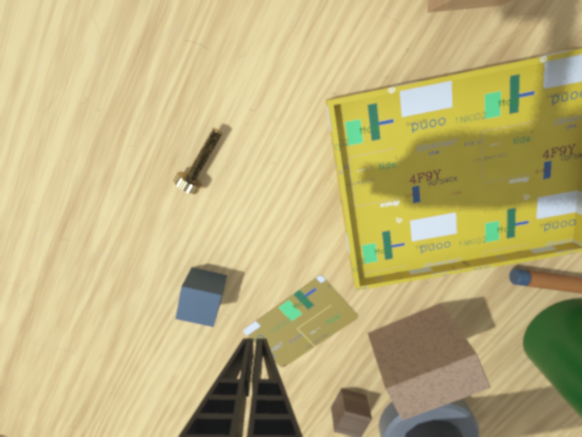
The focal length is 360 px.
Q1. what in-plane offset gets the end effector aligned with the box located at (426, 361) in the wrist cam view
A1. right: 11.2 centimetres; down: 10.0 centimetres

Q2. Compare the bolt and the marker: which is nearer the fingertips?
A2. the bolt

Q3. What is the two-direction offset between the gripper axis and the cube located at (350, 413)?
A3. right: 6.6 centimetres; down: 18.2 centimetres

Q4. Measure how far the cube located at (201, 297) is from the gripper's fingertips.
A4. 14.0 centimetres

